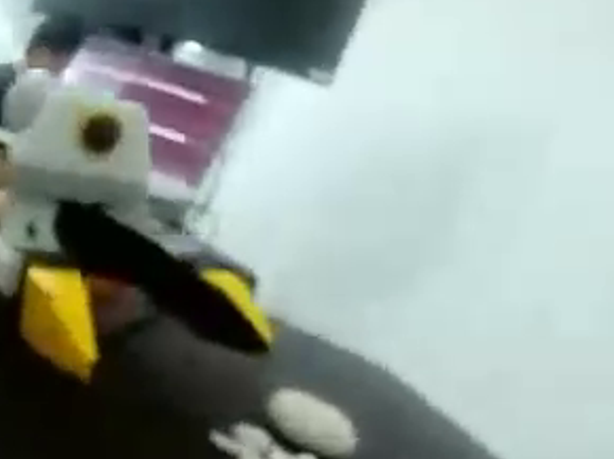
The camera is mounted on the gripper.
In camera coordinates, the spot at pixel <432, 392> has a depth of 76 cm.
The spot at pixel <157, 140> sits 72 cm from the camera.
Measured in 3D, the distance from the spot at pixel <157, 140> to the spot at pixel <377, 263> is 57 cm.
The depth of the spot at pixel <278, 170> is 167 cm.
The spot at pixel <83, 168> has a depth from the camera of 22 cm.
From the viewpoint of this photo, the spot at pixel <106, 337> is 27 cm away.
